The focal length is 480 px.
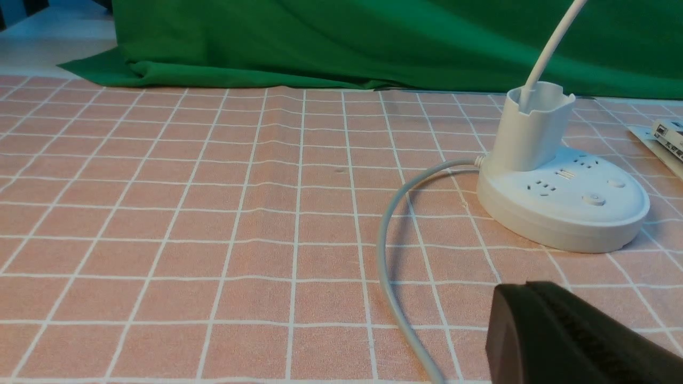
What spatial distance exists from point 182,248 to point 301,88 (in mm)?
334

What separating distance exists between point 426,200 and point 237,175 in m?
0.171

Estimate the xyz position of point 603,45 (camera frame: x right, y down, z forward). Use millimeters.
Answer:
(340, -200, 633)

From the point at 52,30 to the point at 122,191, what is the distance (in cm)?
51.6

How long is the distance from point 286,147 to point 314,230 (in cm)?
14.0

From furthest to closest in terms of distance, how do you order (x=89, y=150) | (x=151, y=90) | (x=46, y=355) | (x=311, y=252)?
(x=151, y=90) → (x=89, y=150) → (x=311, y=252) → (x=46, y=355)

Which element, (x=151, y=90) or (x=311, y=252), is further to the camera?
(x=151, y=90)

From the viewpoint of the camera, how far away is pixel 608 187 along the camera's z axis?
0.397 meters

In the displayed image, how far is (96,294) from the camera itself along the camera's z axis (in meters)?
0.308

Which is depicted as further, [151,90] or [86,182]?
[151,90]

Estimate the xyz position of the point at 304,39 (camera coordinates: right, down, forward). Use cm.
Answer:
(-5.0, -20.3, 61.7)

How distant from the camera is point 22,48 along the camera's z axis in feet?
2.236

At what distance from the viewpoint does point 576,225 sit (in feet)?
1.185

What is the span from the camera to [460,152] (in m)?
0.501

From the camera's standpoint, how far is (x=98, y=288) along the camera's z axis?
1.024ft

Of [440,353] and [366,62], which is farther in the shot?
[366,62]

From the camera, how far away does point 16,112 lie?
51.6 cm

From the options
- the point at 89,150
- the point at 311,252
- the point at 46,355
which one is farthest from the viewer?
the point at 89,150

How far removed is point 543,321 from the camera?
9.6 centimetres

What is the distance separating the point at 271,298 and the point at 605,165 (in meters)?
0.317

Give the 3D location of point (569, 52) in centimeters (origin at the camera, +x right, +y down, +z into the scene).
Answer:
(29.7, -19.3, 63.8)

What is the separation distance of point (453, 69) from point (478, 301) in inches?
15.65

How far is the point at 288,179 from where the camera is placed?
43.7 cm
